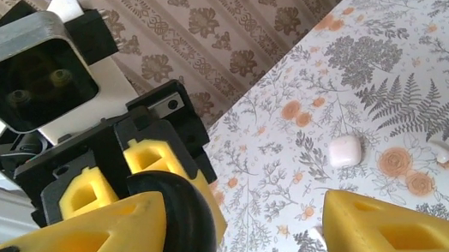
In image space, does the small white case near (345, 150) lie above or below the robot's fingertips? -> Above.
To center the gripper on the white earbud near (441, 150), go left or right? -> right
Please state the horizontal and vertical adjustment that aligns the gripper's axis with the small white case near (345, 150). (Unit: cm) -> 14.3 right, 20.5 down
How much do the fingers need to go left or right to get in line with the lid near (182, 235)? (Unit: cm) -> 1.7 left
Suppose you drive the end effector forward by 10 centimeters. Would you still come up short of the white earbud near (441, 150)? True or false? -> True.
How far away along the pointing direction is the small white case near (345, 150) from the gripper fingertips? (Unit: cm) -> 29.7
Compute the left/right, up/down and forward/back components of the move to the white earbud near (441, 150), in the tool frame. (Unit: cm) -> 23.1 right, 16.3 down, 23.9 forward
